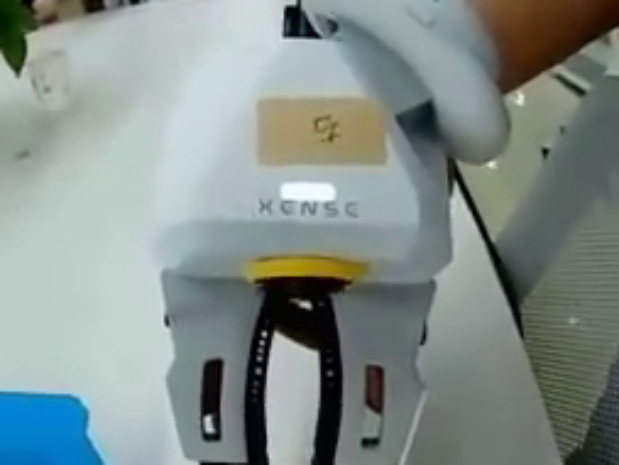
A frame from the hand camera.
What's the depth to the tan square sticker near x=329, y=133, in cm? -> 9.8
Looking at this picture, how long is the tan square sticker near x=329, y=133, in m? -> 0.025
